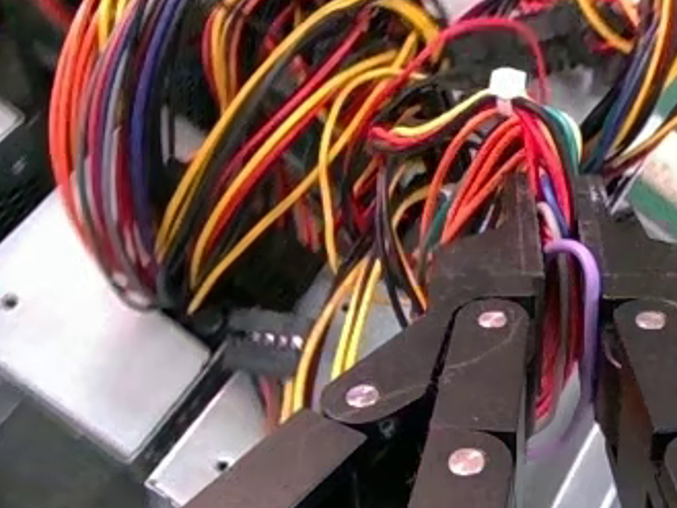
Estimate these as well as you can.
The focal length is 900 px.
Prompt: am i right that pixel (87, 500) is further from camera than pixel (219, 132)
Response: Yes.

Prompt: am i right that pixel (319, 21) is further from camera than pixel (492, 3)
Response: No.

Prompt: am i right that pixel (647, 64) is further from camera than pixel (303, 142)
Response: Yes.

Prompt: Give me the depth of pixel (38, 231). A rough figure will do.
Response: 26 cm.

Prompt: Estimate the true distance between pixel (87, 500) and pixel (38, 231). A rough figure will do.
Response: 16 cm.

